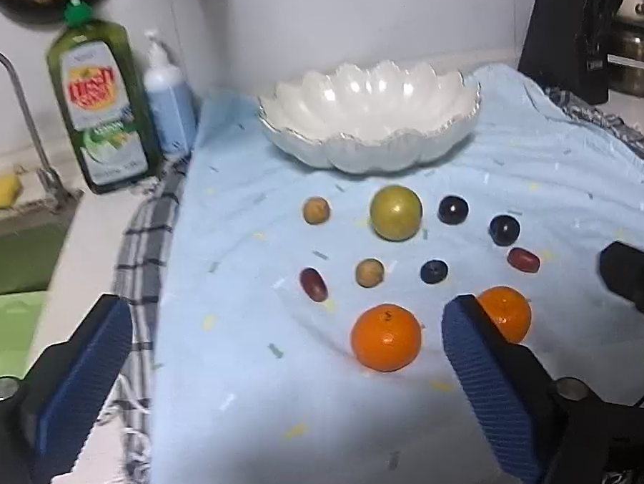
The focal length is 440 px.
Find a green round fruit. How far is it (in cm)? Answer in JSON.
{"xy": [396, 213], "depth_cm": 37.9}
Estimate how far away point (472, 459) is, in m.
0.20
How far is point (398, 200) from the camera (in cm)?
38.3
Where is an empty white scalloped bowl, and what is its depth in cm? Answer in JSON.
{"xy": [367, 116], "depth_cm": 64.2}
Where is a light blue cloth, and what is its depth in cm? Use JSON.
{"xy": [364, 431], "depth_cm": 23.4}
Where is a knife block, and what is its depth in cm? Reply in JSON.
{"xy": [575, 37], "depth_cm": 54.4}
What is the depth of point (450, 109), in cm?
56.7
